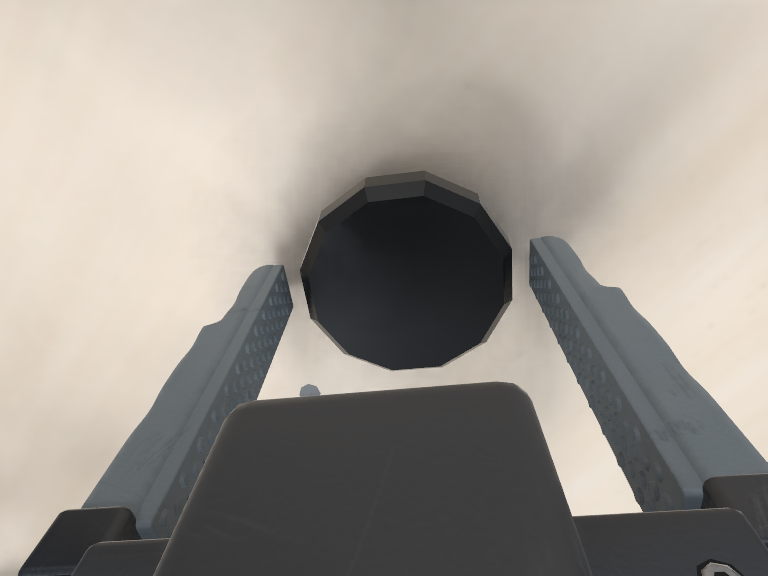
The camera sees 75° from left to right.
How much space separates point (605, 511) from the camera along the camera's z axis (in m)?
0.241

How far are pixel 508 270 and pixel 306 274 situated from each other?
0.206 feet

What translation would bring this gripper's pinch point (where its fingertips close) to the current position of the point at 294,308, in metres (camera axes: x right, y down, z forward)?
(-0.043, 0.013, 0.027)

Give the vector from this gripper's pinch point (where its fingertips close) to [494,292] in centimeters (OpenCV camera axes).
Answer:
(2.7, 0.6, -1.3)

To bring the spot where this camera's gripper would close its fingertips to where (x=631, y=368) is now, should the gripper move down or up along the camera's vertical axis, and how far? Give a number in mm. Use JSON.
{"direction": "down", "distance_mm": 20}

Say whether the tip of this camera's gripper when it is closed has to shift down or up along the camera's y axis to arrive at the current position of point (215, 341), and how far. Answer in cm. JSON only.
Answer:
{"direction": "down", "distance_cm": 1.8}

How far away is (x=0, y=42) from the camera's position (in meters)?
0.155

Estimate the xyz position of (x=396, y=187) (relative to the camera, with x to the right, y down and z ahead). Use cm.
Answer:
(0.4, -2.9, 14.4)

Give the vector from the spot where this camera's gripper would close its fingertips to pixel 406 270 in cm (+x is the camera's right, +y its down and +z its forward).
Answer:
(-0.1, -0.1, -1.5)

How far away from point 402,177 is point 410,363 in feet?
0.204

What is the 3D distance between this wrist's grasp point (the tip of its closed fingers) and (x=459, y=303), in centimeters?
2.2

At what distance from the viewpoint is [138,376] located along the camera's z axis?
0.213 meters

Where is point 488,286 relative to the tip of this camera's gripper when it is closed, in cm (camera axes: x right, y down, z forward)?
(2.5, 0.4, -1.4)

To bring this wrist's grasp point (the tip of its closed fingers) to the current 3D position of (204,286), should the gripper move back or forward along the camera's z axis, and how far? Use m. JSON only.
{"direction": "forward", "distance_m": 0.024}

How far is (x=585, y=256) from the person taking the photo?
18.1 centimetres

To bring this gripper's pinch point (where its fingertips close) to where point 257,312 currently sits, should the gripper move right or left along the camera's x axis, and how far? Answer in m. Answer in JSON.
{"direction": "left", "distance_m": 0.043}

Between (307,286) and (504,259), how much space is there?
62mm

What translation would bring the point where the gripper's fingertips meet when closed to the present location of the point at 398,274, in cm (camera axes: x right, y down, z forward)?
(-0.3, 0.1, -1.5)

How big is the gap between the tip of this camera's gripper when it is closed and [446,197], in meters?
0.034

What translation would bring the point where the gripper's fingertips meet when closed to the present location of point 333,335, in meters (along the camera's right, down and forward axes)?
(-0.024, 0.021, -0.003)
